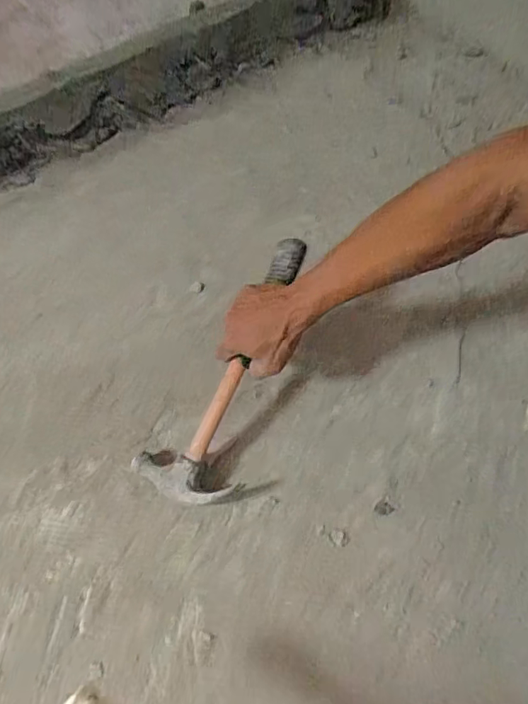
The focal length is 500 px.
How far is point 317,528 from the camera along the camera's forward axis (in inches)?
21.72

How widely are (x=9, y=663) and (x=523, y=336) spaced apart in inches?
27.16

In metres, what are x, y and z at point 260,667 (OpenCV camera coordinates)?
(-0.003, 0.314, 0.487)

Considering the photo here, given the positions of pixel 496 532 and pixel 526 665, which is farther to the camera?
pixel 496 532

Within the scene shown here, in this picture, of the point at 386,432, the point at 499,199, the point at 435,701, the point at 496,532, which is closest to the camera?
the point at 499,199

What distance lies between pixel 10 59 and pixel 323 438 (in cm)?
107.6

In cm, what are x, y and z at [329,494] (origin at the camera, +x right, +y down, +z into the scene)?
(7.6, 16.5, 57.1)

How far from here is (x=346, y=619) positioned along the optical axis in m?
0.51

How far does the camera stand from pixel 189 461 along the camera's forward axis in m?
0.56

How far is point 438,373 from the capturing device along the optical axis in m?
0.64

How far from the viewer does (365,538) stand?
0.54 m

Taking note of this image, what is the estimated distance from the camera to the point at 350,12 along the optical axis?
1.02m

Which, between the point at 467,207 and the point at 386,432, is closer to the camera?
the point at 467,207

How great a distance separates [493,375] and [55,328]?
0.59m

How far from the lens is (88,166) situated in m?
0.88

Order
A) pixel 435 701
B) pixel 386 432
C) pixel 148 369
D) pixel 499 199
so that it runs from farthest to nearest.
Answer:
pixel 148 369, pixel 386 432, pixel 435 701, pixel 499 199

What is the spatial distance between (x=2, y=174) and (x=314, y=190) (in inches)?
20.30

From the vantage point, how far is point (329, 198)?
2.590 feet

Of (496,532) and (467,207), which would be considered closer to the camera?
(467,207)

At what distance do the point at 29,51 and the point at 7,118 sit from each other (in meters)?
0.35

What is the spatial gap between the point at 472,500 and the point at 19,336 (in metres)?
0.62

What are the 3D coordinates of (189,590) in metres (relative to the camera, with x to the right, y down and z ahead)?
(-0.078, 0.252, 0.521)

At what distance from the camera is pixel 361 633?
499 mm
